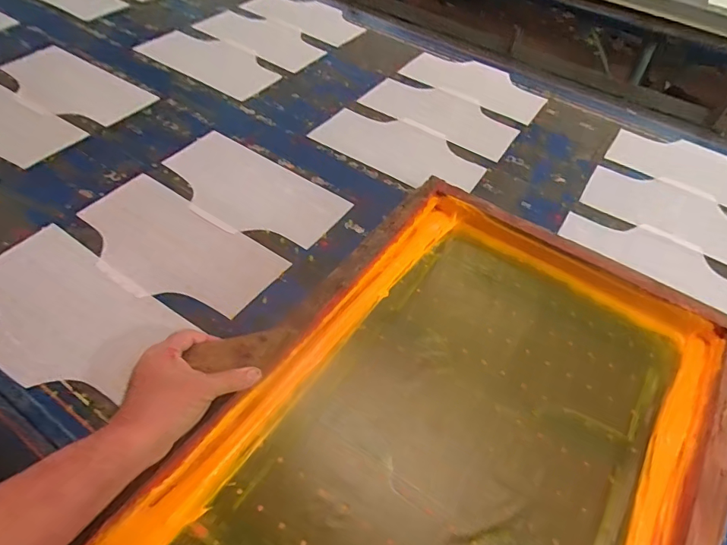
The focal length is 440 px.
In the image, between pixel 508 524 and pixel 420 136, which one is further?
pixel 420 136

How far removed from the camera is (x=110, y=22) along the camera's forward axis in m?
1.215

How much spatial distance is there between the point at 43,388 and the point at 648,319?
0.799m

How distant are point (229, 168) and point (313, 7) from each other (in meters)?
0.757

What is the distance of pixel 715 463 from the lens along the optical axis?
431mm

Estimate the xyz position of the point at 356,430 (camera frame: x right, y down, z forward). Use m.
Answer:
(-0.006, 0.185, 0.525)

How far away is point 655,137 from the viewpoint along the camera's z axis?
0.913 metres

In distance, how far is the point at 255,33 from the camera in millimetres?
1177

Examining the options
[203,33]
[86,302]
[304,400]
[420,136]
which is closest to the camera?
[304,400]

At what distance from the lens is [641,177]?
0.810 metres

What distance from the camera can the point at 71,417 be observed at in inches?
22.10

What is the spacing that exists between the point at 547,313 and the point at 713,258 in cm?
32.9

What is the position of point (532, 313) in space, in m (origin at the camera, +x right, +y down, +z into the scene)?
(0.248, 0.059, 0.624)

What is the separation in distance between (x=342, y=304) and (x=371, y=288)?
51mm

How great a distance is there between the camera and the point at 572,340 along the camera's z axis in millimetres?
599

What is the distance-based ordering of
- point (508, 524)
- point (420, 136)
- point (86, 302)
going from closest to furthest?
point (508, 524)
point (86, 302)
point (420, 136)

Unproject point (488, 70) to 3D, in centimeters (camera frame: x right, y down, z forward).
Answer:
(30.8, -49.4, 106.2)

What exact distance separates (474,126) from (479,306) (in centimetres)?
45.9

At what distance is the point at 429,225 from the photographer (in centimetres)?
72.8

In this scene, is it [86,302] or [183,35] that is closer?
[86,302]

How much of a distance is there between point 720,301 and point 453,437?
472 millimetres

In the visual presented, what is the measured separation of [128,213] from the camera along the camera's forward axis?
0.749m

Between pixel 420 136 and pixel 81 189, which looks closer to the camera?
pixel 81 189
